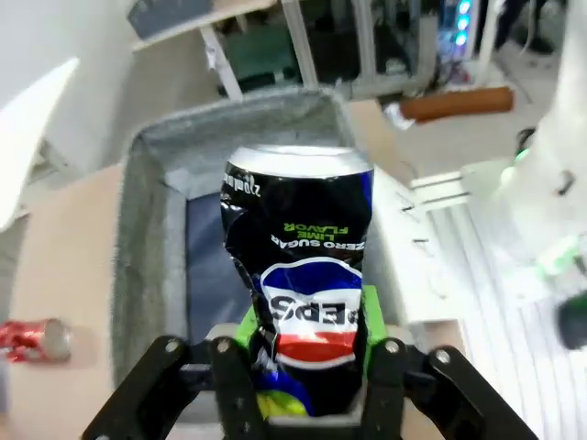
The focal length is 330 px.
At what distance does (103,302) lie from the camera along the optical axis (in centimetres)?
34.8

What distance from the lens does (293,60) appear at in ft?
4.276

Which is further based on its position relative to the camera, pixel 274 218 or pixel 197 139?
pixel 197 139

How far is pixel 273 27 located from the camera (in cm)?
146.5

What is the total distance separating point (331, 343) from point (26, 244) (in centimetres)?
56.2

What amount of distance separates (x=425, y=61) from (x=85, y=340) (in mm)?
1604

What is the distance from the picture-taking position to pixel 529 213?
13.65 inches

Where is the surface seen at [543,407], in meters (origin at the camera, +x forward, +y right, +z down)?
(0.297, 0.327, 0.240)

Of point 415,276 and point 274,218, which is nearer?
point 274,218

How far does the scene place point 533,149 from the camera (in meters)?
0.308

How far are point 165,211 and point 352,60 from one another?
1.381 meters

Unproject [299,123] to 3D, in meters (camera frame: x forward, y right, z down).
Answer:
(0.344, 0.006, -0.108)

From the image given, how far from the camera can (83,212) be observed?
42.7 centimetres

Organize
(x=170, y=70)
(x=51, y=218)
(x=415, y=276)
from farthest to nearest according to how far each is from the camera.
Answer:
(x=170, y=70) > (x=51, y=218) > (x=415, y=276)

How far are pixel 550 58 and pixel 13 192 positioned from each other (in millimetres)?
2719

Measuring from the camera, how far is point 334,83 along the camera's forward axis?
1440 millimetres

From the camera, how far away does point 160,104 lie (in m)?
1.842

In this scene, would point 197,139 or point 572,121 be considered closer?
point 572,121

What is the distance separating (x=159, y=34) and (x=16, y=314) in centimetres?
109.3

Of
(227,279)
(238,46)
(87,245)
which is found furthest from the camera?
(238,46)

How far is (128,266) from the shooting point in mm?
265

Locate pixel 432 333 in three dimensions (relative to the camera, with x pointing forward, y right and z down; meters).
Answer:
(0.258, 0.118, 0.093)

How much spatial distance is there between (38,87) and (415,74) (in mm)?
1570
